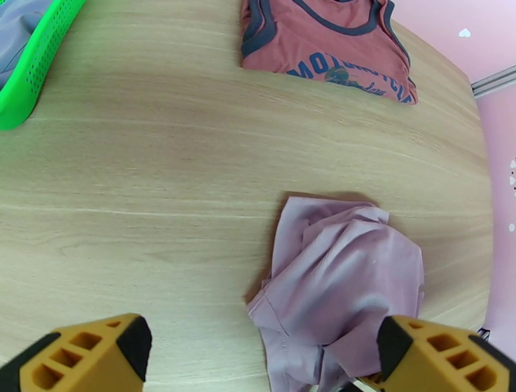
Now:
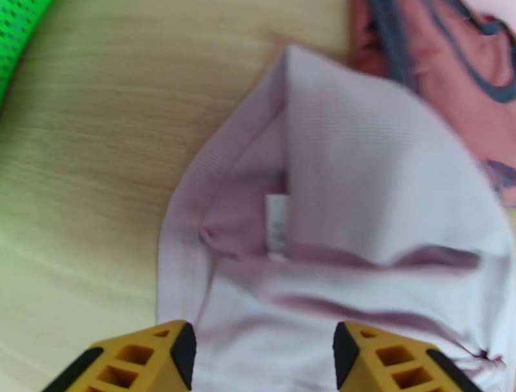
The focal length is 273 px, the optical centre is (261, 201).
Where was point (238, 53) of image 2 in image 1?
[186, 26]
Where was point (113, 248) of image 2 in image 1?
[127, 103]
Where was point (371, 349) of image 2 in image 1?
on the gripper
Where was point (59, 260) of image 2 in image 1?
[93, 115]
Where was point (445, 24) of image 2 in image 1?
out of view
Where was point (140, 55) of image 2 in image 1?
[141, 28]
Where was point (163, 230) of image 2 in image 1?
[153, 92]
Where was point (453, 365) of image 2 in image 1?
on the gripper
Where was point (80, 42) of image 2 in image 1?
[107, 23]
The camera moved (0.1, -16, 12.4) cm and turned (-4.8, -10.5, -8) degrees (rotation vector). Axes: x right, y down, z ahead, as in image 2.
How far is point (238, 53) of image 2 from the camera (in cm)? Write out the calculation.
In image 1: (186, 26)
Lens distortion: too large to triangulate
Estimated depth ≈ 13.2 cm
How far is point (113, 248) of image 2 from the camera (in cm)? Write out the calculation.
In image 1: (127, 103)
Lens distortion: too large to triangulate
Estimated depth ≈ 12.3 cm
